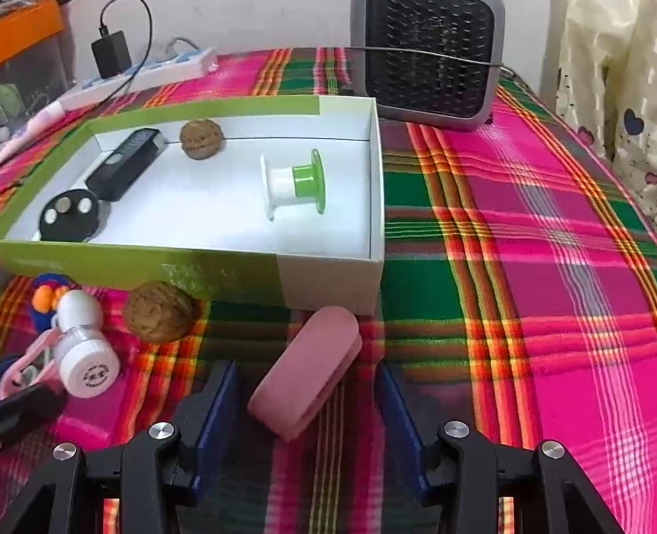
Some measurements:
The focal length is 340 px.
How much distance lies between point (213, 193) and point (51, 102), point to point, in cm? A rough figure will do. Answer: ~55 centimetres
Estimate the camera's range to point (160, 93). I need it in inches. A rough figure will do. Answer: ~13 inches
